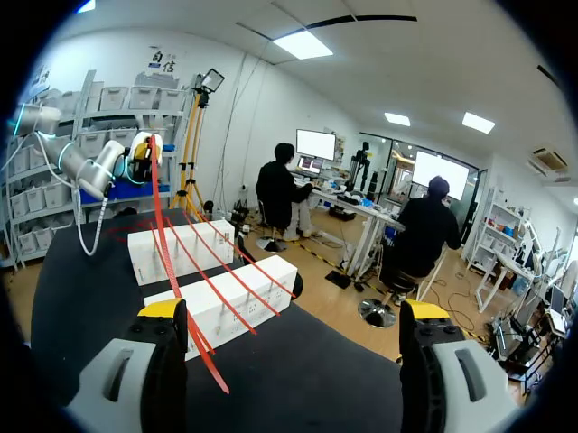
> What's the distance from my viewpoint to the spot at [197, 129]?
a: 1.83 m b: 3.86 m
a
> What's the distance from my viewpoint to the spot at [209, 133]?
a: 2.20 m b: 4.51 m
a
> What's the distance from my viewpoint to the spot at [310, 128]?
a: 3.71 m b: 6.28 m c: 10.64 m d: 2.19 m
a
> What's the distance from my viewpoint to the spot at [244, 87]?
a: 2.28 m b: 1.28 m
a
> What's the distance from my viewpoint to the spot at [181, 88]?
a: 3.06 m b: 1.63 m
b
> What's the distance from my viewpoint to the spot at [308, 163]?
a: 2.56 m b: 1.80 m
a
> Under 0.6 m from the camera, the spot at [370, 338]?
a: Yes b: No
b
